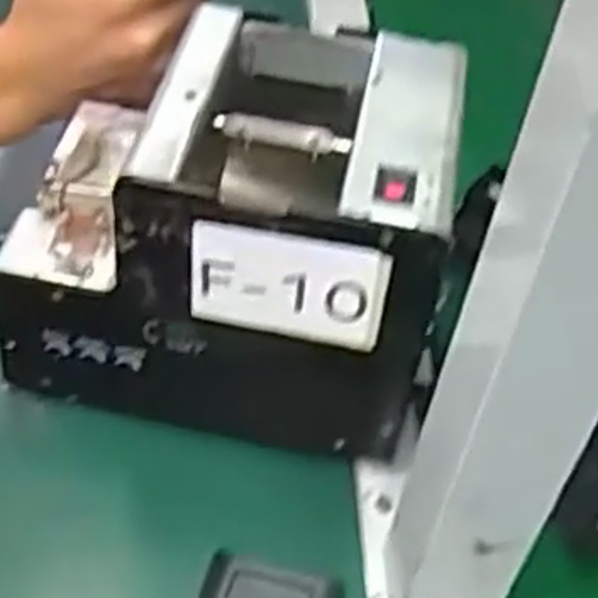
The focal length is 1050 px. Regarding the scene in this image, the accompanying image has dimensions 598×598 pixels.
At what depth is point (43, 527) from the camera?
17.53 inches

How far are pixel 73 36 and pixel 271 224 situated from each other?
6.93 inches

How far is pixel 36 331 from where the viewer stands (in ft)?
1.479

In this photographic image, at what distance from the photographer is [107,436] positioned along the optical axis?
47.9cm

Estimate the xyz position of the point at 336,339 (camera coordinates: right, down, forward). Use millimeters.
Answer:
(15, 16, 419)

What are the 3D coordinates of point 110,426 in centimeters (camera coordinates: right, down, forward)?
(-8.6, 5.8, 48.3)

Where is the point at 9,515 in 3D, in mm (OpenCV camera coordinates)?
(-123, 92, 446)

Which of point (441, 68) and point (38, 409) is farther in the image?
point (38, 409)

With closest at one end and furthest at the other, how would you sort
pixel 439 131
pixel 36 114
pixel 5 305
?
pixel 439 131 → pixel 5 305 → pixel 36 114

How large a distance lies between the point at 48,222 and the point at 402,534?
7.68 inches

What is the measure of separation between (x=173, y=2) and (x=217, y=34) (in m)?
0.087

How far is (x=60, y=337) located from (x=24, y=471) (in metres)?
0.062

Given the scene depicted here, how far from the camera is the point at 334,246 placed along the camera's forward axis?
1.269 feet

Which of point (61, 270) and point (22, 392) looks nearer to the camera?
point (61, 270)

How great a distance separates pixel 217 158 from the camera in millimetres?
446

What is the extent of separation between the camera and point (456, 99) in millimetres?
407

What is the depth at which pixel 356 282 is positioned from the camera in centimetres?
39.6

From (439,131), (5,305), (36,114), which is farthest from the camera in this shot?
(36,114)

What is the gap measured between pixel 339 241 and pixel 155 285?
8.2cm

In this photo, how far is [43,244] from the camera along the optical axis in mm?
439

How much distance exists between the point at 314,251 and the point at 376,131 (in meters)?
0.058

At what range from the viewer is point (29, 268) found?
0.431 meters

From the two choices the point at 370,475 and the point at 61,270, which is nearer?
the point at 61,270
